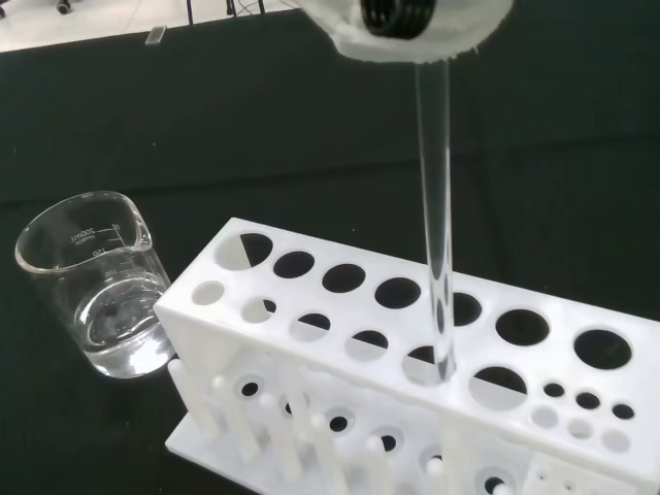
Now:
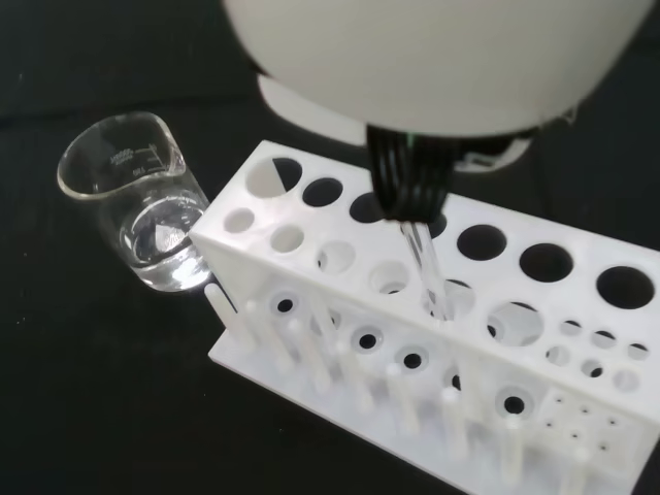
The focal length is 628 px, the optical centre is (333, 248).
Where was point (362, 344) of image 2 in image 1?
[332, 428]
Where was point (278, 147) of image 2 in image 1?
[248, 224]
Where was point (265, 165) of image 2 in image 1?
[234, 240]
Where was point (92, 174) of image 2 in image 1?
[52, 251]
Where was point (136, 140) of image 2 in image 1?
[100, 220]
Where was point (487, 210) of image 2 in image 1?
[460, 279]
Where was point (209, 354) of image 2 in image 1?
[166, 443]
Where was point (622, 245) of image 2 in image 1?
[594, 309]
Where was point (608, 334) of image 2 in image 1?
[592, 395]
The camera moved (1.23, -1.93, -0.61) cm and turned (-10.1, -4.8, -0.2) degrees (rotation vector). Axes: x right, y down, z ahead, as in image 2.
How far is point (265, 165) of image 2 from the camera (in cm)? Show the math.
Same point in image 1: (234, 240)
Lens distortion: small
Without the rotation = (234, 240) rotated by (10.1, 4.8, 0.2) degrees = (286, 128)
Parallax in y = 128 - 165 = -37 px
Pixels from centre = 128 - 248 = -120 px
Depth = (focal length * move down - pixels from centre * move ahead) / parallax = (628 * (-1.93) - (-120) * (-0.61)) / (-37) = (-1212.04 - 73.2) / (-37) = -1285.24 / (-37) = 34.7 cm
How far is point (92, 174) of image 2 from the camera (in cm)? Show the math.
Same point in image 1: (52, 251)
Lens distortion: small
Without the rotation = (52, 251) rotated by (10.1, 4.8, 0.2) degrees = (110, 140)
Parallax in y = 140 - 174 = -34 px
Pixels from centre = 140 - 248 = -108 px
Depth = (focal length * move down - pixels from centre * move ahead) / parallax = (628 * (-1.93) - (-108) * (-0.61)) / (-34) = (-1212.04 - 65.88) / (-34) = -1277.92 / (-34) = 37.6 cm
